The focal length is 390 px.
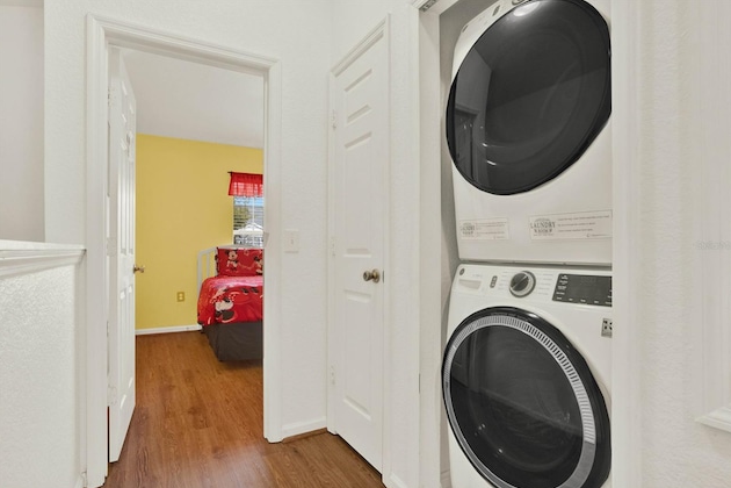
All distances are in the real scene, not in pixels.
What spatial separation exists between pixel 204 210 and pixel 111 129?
333 cm

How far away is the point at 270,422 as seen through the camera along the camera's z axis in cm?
202

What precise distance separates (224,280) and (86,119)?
2617 mm

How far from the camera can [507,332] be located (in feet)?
3.57

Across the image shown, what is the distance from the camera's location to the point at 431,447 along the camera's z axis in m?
1.44

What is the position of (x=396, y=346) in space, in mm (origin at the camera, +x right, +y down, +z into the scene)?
(126, 420, 1601)

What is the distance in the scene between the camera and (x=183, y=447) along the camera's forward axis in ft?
6.48

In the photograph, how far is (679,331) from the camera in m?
0.73

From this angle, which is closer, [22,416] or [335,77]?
[22,416]

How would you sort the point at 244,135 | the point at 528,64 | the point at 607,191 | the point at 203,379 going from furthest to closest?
the point at 244,135, the point at 203,379, the point at 528,64, the point at 607,191

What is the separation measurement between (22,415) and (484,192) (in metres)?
1.34

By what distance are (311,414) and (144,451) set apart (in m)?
0.83

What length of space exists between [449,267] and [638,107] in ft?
2.77

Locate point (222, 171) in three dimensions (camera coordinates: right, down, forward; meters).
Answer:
(-1.87, -0.95, 5.11)

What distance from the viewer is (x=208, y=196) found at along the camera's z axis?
5027 millimetres

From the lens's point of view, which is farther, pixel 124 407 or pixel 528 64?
pixel 124 407

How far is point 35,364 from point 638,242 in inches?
58.2

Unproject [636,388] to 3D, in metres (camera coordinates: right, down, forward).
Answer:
(0.54, 0.29, 0.77)

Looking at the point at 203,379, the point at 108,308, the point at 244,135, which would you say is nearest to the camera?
the point at 108,308

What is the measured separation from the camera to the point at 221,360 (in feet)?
11.5

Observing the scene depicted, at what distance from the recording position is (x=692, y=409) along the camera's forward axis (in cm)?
71

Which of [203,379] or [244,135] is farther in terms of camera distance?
[244,135]

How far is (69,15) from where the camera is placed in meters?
1.69
